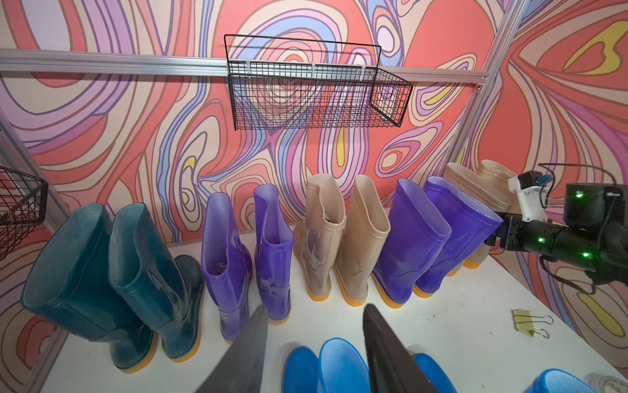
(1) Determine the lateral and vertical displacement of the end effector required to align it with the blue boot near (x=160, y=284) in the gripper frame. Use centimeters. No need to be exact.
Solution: To center the blue boot near (x=160, y=284) on the tool axis, the gripper moves 24 cm to the left and 18 cm down.
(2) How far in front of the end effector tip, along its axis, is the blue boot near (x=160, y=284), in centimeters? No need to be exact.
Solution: 18 cm ahead.
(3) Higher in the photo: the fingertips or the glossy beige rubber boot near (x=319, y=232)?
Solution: In the photo, the glossy beige rubber boot near (x=319, y=232) appears higher than the fingertips.
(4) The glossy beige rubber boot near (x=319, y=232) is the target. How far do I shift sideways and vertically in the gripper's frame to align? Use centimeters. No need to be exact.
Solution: The sideways and vertical offset from the gripper's axis to the glossy beige rubber boot near (x=319, y=232) is 1 cm to the right and 16 cm down.
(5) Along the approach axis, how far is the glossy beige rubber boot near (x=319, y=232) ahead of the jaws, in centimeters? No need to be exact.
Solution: The glossy beige rubber boot near (x=319, y=232): 27 cm.
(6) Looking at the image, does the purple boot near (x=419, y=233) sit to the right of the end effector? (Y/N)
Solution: Y.
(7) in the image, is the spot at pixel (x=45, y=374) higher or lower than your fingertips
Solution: The spot at pixel (x=45, y=374) is lower in the image.
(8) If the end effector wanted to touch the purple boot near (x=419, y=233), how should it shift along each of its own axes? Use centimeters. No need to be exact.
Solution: Measured from the fingertips in the gripper frame, the purple boot near (x=419, y=233) lies 20 cm to the right, 16 cm down and 27 cm forward.
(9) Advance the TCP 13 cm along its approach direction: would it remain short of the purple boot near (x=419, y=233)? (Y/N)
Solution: Y.
